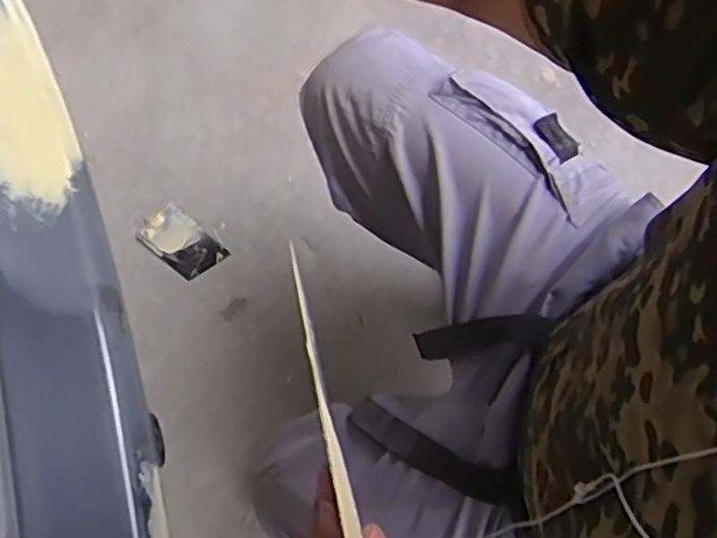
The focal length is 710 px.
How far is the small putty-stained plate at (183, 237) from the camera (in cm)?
105.8
